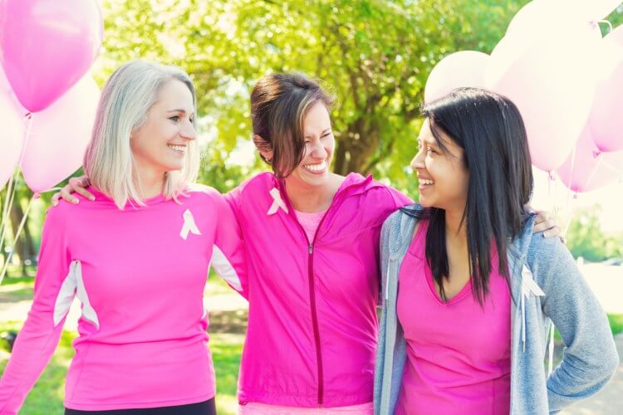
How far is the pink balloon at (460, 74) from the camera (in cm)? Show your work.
Edges: (424, 102), (489, 56)
Real size ≈ 35.0 cm
Size in pixels = √((489 − 424)² + (102 − 56)²) = 80 px
Focal length ≈ 690 px
Distance = focal length × real size ÷ size in pixels = 690 × 35.0 ÷ 80 = 301.9 cm
